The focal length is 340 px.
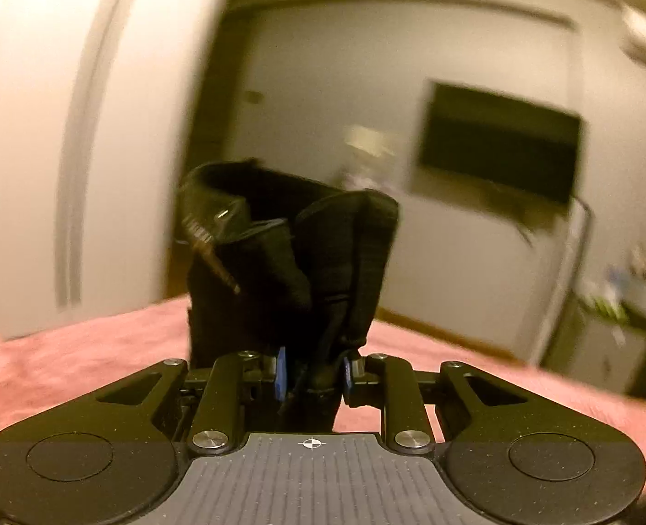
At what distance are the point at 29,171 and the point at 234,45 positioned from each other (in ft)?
7.35

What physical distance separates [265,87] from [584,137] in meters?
2.26

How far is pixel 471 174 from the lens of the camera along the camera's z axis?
1.82 metres

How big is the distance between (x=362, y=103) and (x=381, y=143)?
412mm

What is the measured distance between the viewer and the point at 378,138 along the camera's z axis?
1.89 metres

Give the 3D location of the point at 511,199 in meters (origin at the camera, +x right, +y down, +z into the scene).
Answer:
(1.136, -0.373, 1.816)

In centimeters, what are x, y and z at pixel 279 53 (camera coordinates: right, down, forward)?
(-33.0, -161.8, 229.8)

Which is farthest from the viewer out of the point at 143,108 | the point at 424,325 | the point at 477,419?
the point at 424,325

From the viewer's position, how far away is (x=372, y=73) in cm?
202.3

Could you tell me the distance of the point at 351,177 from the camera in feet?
5.93

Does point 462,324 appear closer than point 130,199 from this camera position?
No

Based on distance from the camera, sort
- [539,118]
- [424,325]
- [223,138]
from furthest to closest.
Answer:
1. [223,138]
2. [424,325]
3. [539,118]

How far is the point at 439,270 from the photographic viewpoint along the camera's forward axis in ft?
6.74

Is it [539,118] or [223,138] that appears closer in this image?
[539,118]

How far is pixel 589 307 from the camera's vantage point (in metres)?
1.32

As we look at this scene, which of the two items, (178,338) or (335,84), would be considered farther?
(335,84)

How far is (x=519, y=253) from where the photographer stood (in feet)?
5.99

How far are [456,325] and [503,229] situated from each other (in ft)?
2.19

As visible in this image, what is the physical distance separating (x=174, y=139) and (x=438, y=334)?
186.9cm

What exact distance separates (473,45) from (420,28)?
1.246 feet

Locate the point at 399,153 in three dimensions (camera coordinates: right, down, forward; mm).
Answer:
(483, -686, 2055)

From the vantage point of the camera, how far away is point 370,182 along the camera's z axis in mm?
1881

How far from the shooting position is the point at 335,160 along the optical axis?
2.21 m
